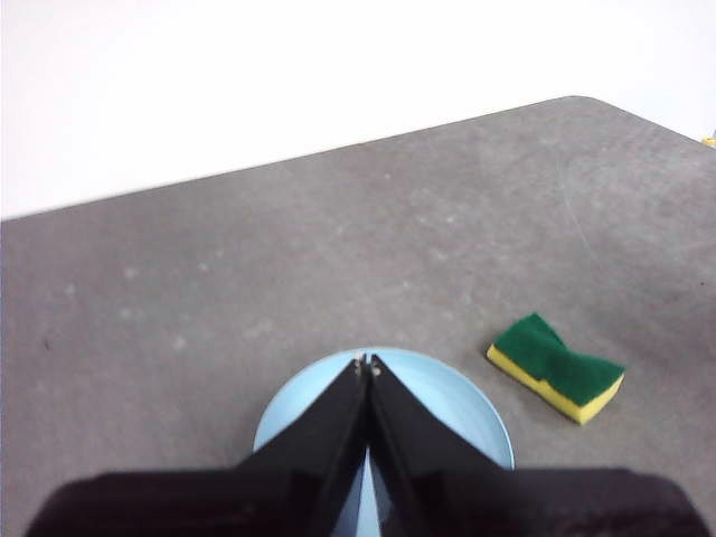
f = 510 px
The sponge near column 555, row 367 — depth?
Answer:
45.7 cm
How far away does the plate near column 459, row 420 sit from the point where this was shot?
Answer:
43.7 cm
Camera distance of the spot at column 338, row 33?
Answer:
73.9 cm
Distance from the spot at column 591, row 199 to the spot at column 413, row 201?
Answer:
26.0 cm
